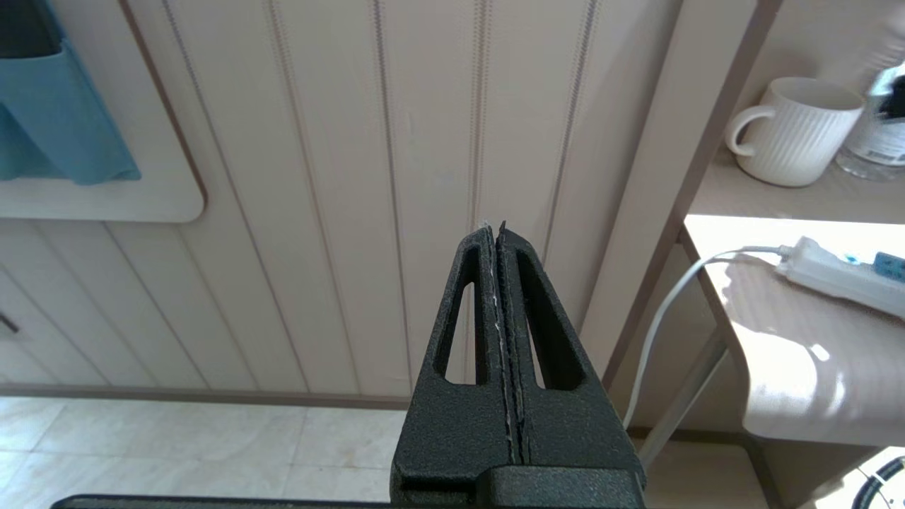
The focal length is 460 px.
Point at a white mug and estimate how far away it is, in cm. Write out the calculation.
Location: (809, 110)
Edge pixels: (756, 177), (821, 80)
Apparent span = sqrt((821 - 756)^2 + (177 - 80)^2) = 117 px
Actual span: about 13.7 cm
Distance from the camera = focal length * actual span / apparent span = 460 * 13.7 / 117 = 53.9 cm
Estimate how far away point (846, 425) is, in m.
0.352
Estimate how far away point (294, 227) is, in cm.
66.5
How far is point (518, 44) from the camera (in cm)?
47.5
